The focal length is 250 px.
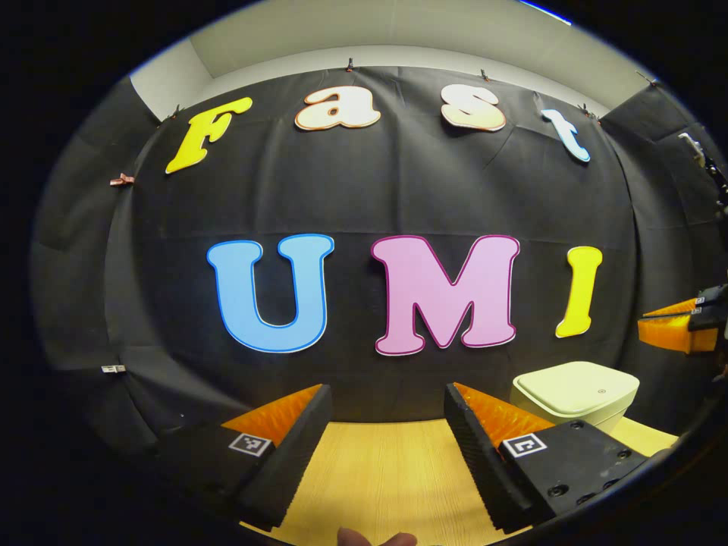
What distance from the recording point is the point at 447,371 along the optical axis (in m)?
0.543

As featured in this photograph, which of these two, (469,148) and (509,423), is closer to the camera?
(509,423)

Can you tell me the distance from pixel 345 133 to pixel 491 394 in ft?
2.915

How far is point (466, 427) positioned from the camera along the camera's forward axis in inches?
3.02

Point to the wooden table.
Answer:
(385,478)

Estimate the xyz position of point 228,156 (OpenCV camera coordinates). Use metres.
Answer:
(-0.388, -0.370, 0.534)

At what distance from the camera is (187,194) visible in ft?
1.764

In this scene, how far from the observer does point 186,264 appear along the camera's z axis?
0.532 metres

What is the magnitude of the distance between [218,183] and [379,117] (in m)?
0.466

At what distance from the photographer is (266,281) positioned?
0.527 m

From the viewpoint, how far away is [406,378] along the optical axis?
0.549 metres

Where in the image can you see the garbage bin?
[575, 390]

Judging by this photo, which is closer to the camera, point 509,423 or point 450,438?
point 509,423

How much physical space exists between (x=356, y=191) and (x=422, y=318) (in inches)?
14.11

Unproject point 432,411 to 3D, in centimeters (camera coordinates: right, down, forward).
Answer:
(18.4, 44.1, 56.0)

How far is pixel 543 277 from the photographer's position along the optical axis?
498 mm

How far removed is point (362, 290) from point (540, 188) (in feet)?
1.862

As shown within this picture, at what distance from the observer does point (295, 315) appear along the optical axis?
52.8 centimetres
